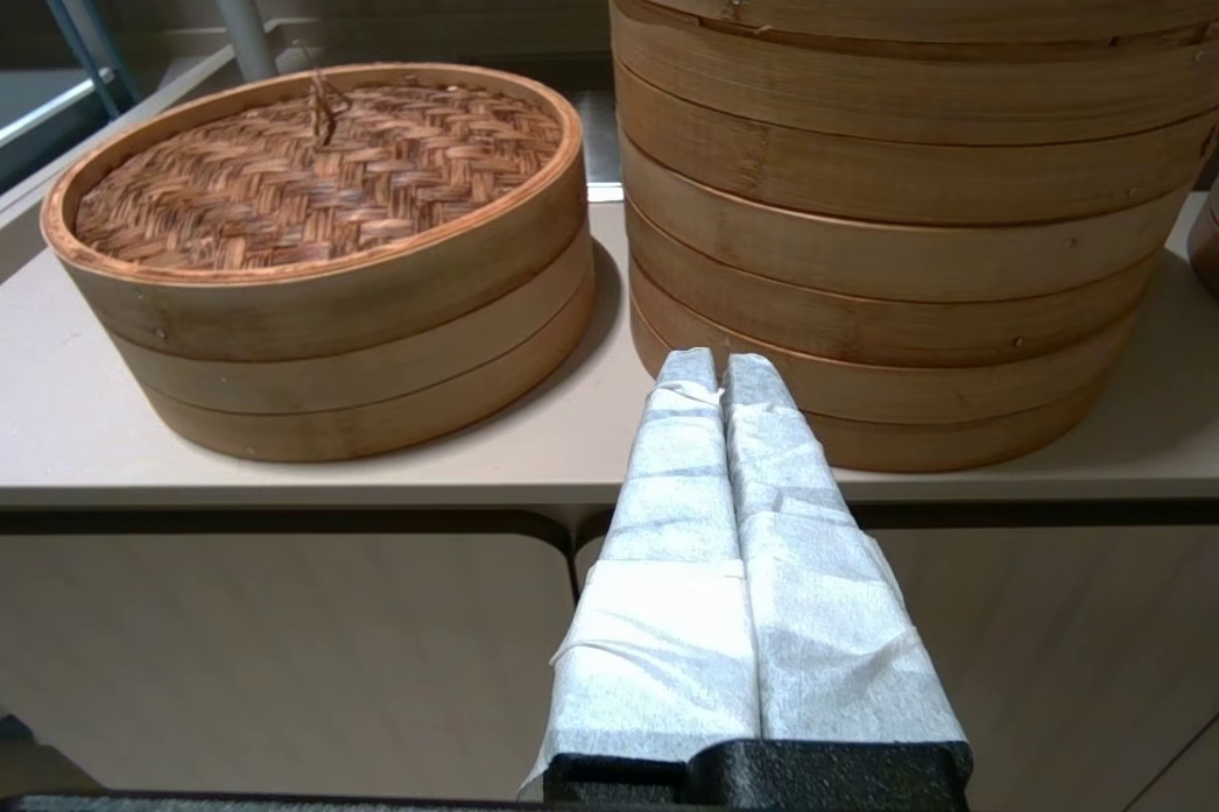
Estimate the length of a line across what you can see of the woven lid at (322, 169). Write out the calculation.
Real size ≈ 25.8 cm
Edges: (70, 199), (564, 142)
Apparent size = √((564 − 70)² + (199 − 142)²) = 497 px
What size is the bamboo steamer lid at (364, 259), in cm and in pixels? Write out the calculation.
Real size ≈ 22.9 cm
Edges: (87, 299), (585, 228)
Apparent size = √((585 − 87)² + (299 − 228)²) = 503 px
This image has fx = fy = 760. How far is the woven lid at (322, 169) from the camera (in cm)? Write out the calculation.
Depth = focal length × real size / apparent size = 760 × 25.8 / 497 = 39.5 cm
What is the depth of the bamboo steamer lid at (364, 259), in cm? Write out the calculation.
Depth = focal length × real size / apparent size = 760 × 22.9 / 503 = 34.6 cm
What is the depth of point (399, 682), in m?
0.47
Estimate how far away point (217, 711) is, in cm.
51.2
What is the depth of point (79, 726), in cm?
54.0
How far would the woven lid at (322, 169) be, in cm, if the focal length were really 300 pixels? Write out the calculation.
Depth = focal length × real size / apparent size = 300 × 25.8 / 497 = 15.6 cm
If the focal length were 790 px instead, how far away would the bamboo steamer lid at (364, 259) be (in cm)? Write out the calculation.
Depth = focal length × real size / apparent size = 790 × 22.9 / 503 = 36.0 cm
